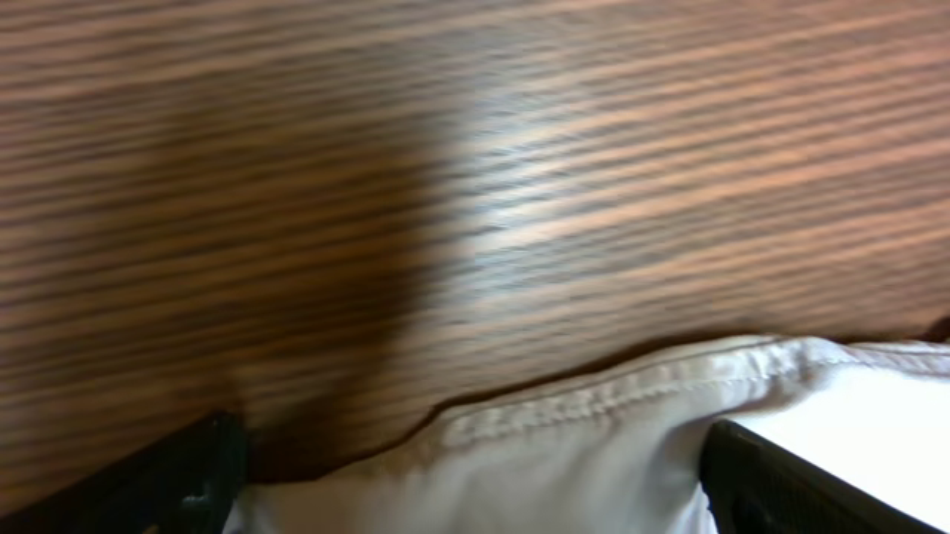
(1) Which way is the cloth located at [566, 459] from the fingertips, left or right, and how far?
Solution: 2.0 cm right
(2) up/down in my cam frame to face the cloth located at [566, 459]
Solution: Down
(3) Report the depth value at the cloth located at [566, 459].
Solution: 10.4 cm
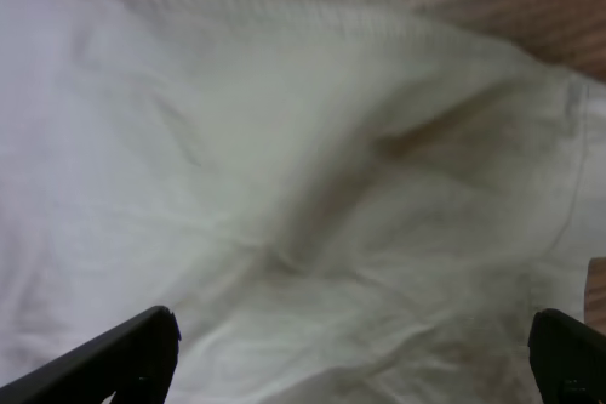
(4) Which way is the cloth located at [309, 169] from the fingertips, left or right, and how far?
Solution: 2.1 cm left
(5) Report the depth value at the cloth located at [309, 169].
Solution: 18.7 cm
